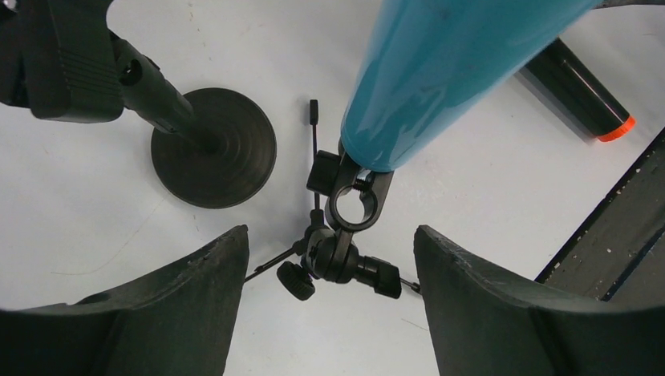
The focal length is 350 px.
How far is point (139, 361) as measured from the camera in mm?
64

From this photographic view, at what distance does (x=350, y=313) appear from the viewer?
31.9 centimetres

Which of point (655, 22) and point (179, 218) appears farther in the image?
point (655, 22)

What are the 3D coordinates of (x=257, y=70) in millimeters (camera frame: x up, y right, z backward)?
(112, -71, -329)

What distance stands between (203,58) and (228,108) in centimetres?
5.9

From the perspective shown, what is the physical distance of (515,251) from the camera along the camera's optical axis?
338 mm

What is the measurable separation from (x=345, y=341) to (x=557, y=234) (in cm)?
23.6

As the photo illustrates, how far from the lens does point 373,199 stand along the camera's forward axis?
138 millimetres

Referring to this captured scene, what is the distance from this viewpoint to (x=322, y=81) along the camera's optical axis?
33.4 cm

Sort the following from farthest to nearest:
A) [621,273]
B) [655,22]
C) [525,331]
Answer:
[655,22] → [621,273] → [525,331]

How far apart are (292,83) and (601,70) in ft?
1.073

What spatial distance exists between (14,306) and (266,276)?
0.213 m

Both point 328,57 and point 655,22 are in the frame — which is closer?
point 328,57

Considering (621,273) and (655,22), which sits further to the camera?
(655,22)

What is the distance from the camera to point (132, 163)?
31.2 cm

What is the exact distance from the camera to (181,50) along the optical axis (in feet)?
1.062

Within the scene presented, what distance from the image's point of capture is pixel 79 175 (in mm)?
307

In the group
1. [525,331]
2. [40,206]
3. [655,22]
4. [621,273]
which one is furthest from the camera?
[655,22]

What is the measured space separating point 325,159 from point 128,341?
0.095m

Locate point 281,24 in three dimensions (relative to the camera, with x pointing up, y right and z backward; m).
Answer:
(0.159, -0.049, -0.335)

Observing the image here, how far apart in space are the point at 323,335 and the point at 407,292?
8.8 cm

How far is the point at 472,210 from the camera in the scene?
338mm

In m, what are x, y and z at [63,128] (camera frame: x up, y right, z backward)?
(0.053, -0.242, -0.309)
